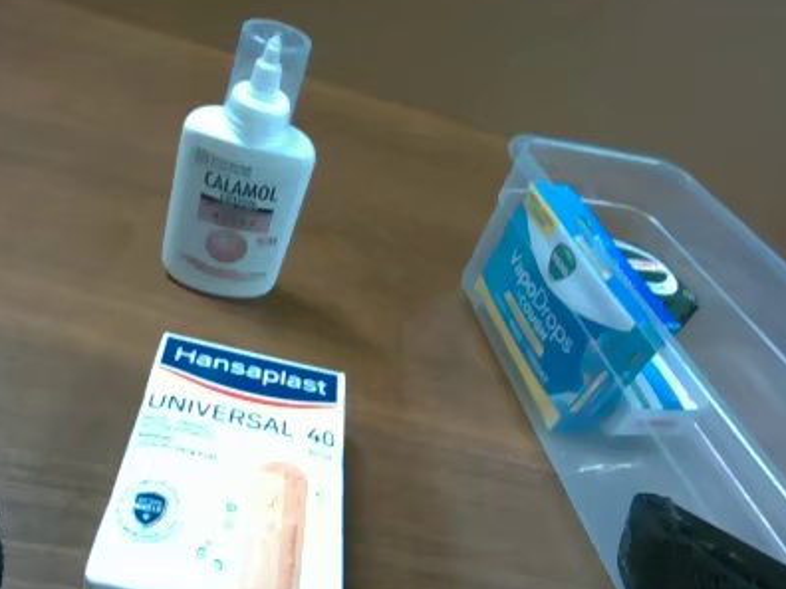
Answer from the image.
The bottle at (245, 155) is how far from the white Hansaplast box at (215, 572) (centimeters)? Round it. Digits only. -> 17
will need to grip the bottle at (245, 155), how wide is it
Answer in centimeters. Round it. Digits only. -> 6
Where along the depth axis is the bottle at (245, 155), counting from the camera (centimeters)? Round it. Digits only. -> 29
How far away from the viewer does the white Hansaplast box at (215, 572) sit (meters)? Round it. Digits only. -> 0.20
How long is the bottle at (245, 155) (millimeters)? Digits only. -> 137
